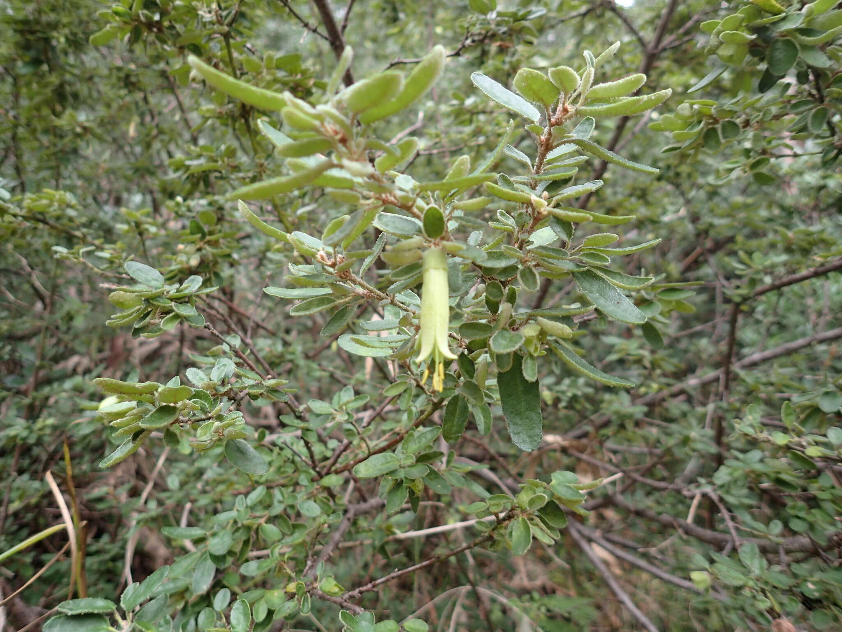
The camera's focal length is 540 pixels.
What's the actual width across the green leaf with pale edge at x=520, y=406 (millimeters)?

10 mm.

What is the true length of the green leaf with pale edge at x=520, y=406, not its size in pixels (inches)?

1.0 in.

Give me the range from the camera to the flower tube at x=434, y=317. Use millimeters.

118 mm.

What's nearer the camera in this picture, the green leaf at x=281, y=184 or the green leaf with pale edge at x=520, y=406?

The green leaf.

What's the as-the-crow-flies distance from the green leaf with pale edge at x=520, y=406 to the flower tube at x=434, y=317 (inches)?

1.6 in.

